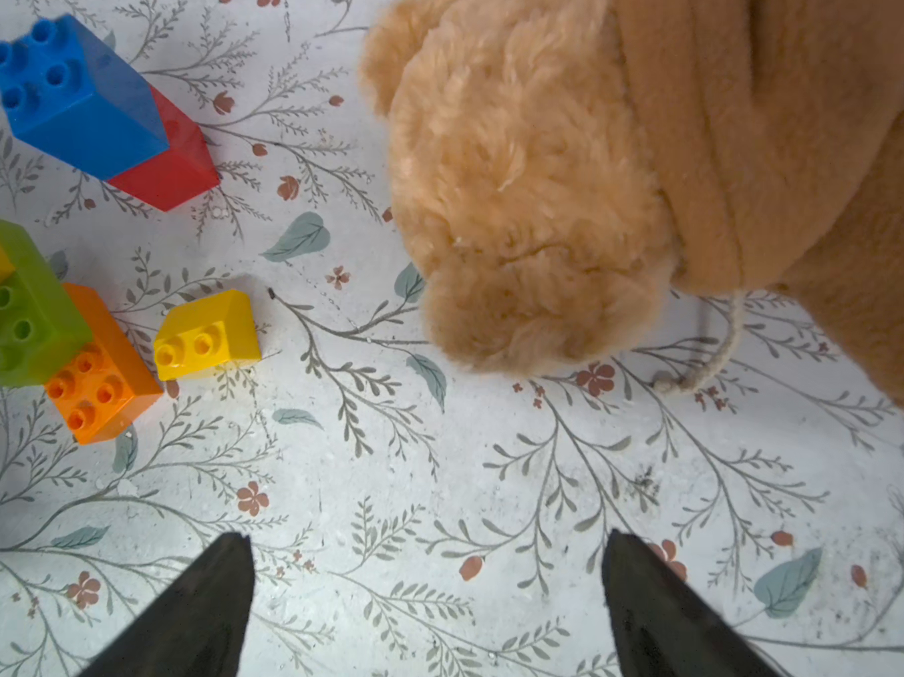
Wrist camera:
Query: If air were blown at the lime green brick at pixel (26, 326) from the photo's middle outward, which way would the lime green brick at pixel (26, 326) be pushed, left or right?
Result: left
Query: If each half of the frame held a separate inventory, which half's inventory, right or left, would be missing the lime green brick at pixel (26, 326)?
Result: right
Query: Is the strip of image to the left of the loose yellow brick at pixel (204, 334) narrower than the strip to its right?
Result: yes
